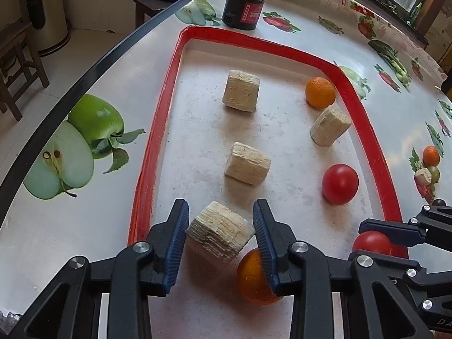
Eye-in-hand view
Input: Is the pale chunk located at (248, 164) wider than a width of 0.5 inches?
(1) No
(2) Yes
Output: 2
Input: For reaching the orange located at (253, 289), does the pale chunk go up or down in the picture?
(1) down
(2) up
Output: 1
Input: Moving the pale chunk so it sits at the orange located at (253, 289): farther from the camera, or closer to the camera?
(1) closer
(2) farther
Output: 1
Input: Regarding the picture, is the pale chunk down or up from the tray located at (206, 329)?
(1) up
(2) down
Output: 1
